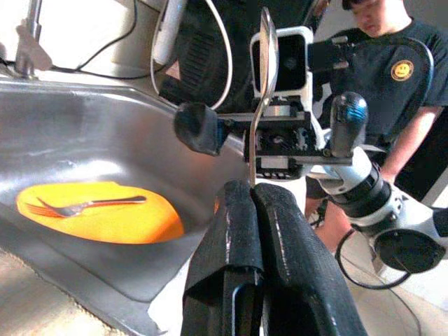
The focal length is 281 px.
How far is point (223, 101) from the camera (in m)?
0.644
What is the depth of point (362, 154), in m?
0.300
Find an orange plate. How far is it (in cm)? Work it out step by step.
Location: (105, 218)
Endpoints: (16, 204), (179, 218)
Span in the image = √((179 - 16)² + (218 - 204)²) = 164 px
Physical span ≈ 23.9 cm
Depth = focal length · physical span / span in the image = 281 · 23.9 / 164 = 41.0 cm
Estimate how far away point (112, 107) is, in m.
0.596
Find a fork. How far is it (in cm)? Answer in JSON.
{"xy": [83, 205], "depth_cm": 42.1}
